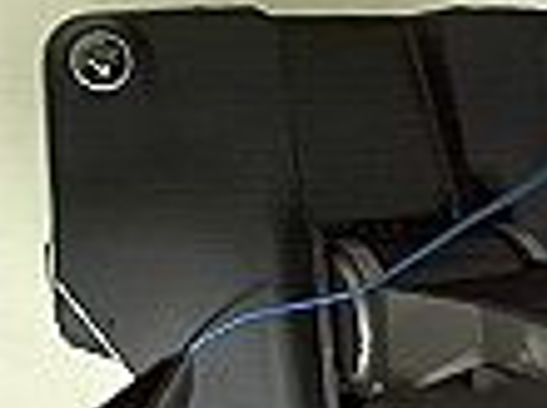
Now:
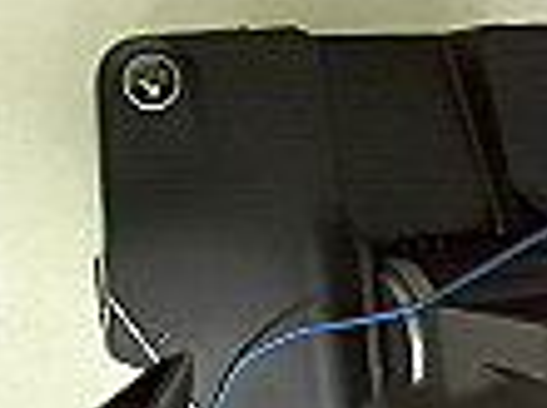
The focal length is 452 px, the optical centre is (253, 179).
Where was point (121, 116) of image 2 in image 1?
[70, 96]
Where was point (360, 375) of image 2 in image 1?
[311, 355]
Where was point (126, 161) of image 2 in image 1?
[76, 145]
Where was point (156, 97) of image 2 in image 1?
[107, 77]
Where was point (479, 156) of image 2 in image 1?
[438, 140]
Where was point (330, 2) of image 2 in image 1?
out of view
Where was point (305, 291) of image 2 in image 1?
[258, 274]
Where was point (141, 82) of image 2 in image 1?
[91, 62]
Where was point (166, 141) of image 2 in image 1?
[117, 124]
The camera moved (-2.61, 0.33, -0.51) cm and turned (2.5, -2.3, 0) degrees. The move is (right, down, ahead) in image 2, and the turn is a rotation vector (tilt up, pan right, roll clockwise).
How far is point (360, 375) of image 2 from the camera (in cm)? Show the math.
In image 1: (311, 355)
Lens distortion: small
With the camera's turn undone = (311, 355) rotated by (-2.5, 2.3, 0) degrees = (331, 379)
Disparity in x = 331 - 360 = -29 px
Pixels from centre = 331 - 253 = 78 px
Depth = (focal length * move right - pixels from centre * move ahead) / disparity = (452 * (-2.61) - 78 * (-0.51)) / (-29) = (-1179.72 - (-39.78)) / (-29) = -1139.94 / (-29) = 39.3 cm
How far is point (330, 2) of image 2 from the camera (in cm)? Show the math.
In image 1: out of view, so can't triangulate
Depth ~ 76.4 cm
